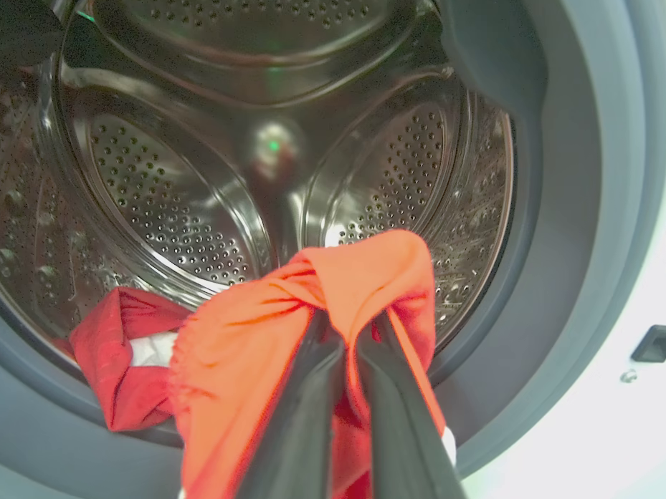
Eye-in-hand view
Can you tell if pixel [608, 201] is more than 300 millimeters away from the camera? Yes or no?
no
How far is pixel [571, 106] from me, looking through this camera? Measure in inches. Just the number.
4.8
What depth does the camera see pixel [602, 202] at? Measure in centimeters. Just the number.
12.9
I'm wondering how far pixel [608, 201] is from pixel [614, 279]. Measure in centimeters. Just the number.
3.9
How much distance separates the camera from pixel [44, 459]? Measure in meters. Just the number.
0.182
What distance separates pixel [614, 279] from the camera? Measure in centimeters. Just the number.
14.5
